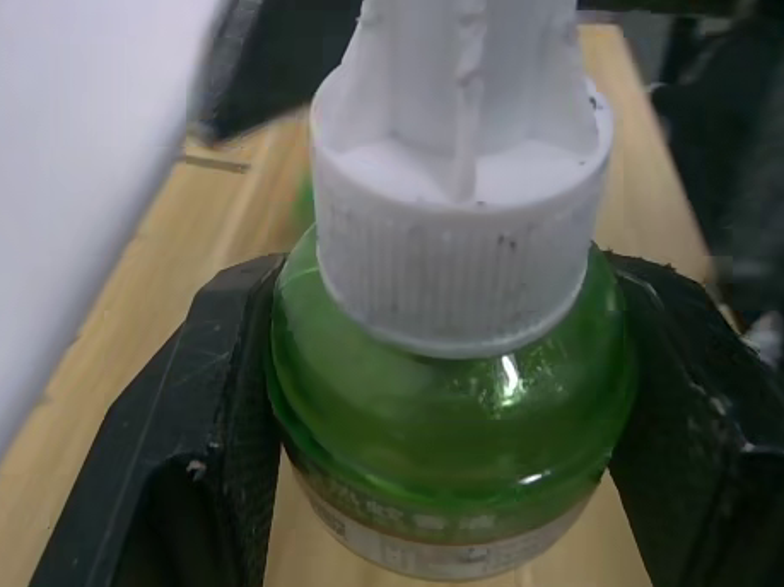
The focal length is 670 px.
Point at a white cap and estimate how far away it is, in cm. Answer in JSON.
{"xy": [463, 127], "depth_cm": 5.4}
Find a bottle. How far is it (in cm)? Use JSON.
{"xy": [451, 374], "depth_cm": 6.1}
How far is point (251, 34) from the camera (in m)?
0.090
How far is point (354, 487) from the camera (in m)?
0.067
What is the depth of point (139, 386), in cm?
6.4
